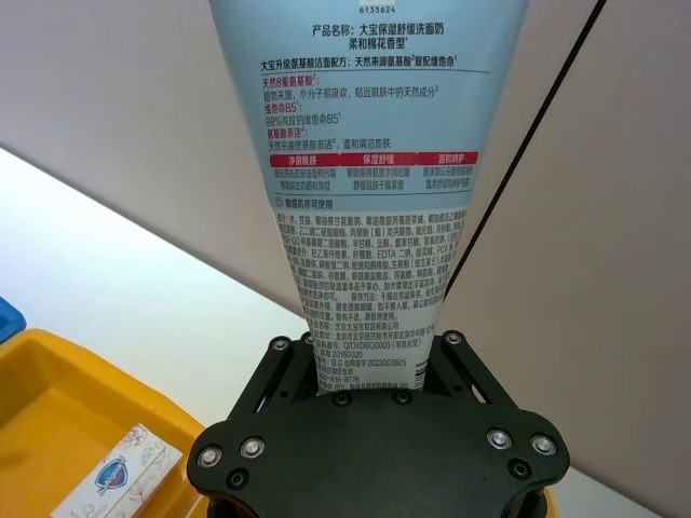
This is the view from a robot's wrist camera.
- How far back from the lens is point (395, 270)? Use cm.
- 10.1 cm
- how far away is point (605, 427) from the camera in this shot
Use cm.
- 35.7 cm
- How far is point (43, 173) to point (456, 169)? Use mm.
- 651 mm
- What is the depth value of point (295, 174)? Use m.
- 0.093 m
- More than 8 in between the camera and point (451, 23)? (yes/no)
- no
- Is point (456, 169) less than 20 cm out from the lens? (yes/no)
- yes
